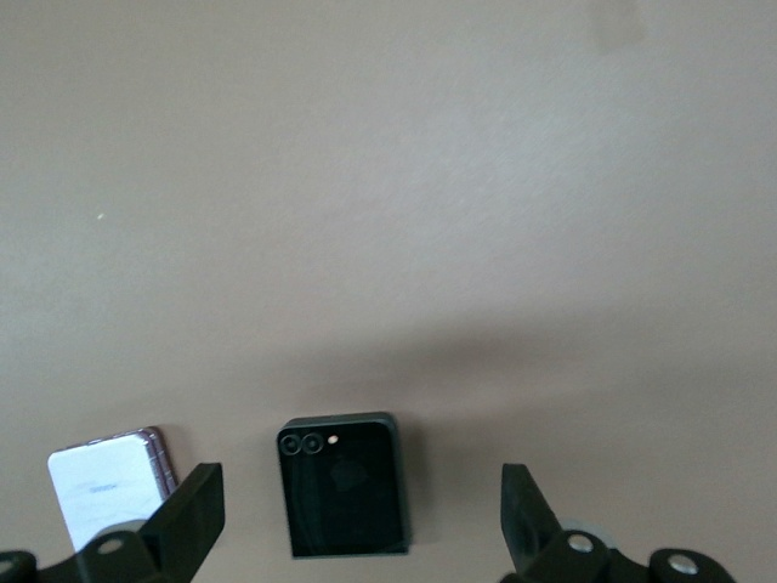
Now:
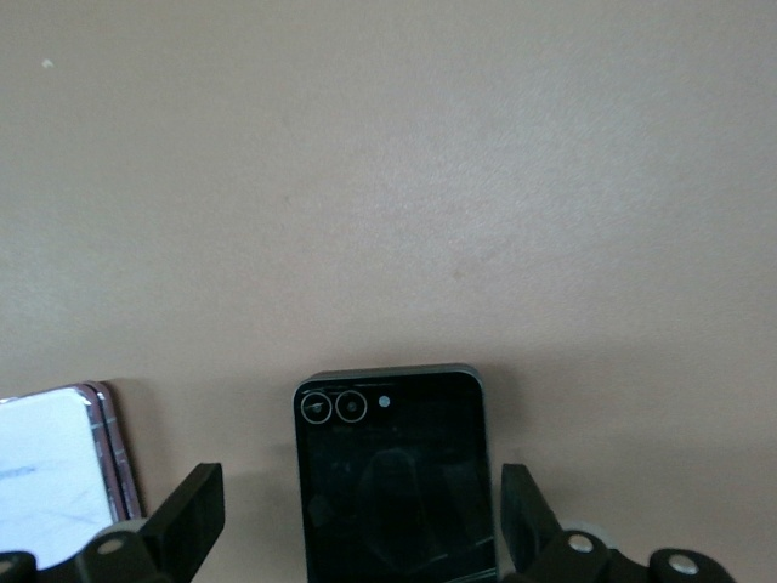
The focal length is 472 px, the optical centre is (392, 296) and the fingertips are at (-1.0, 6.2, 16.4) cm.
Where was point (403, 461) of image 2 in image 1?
[346, 477]
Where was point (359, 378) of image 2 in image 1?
[316, 425]
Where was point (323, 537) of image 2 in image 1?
[300, 526]
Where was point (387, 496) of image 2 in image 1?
[338, 498]
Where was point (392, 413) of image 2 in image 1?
[338, 446]
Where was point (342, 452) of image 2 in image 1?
[309, 472]
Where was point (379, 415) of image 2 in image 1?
[330, 448]
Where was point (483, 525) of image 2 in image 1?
[396, 516]
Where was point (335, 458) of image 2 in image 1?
[305, 476]
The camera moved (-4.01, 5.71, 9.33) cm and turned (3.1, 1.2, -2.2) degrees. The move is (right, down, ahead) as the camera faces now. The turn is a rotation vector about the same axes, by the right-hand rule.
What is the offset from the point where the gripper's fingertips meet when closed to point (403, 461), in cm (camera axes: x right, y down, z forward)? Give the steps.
Same point in image 1: (346, 477)
Lens distortion: small
With the camera's turn undone = (346, 477) rotated by (-3.1, -1.2, 2.2) degrees = (327, 505)
Parallax in x = 327 - 403 = -76 px
Pixels from centre = 327 - 392 = -65 px
Depth = (focal length × move right - pixels from centre × move ahead) / parallax = (472 × (-4.01) - (-65) × 9.33) / (-76) = (-1892.72 - (-606.45)) / (-76) = -1286.27 / (-76) = 16.9 cm
Right of the camera = (x - centre x) × depth / focal length = (403 - 392) × 16.9 / 472 = 0.4 cm
Down from the camera = (y - centre y) × depth / focal length = (461 - 296) × 16.9 / 472 = 5.9 cm
Offset = (right, down, depth) - fingertips = (0.4, 5.9, 16.9) - (-1.0, 6.2, 16.4) = (1.4, -0.3, 0.5) cm
Is that point where the fingertips would close? yes
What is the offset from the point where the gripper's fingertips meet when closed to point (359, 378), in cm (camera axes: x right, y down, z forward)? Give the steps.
Same point in image 1: (316, 425)
Lens distortion: small
With the camera's turn undone = (316, 425) rotated by (-3.1, -1.2, 2.2) degrees = (299, 450)
Parallax in y = 450 - 378 = 72 px
Pixels from centre = 450 - 296 = 154 px
Depth = (focal length × move down - pixels from centre × move ahead) / parallax = (472 × 5.71 - 154 × 9.33) / 72 = (2695.12 - 1436.82) / 72 = 1258.3 / 72 = 17.5 cm
Right of the camera = (x - centre x) × depth / focal length = (359 - 392) × 17.5 / 472 = -1.2 cm
Down from the camera = (y - centre y) × depth / focal length = (378 - 296) × 17.5 / 472 = 3.0 cm
Offset = (right, down, depth) - fingertips = (-1.2, 3.0, 17.5) - (-1.0, 6.2, 16.4) = (-0.2, -3.2, 1.1) cm
Is that point where the fingertips would close? no
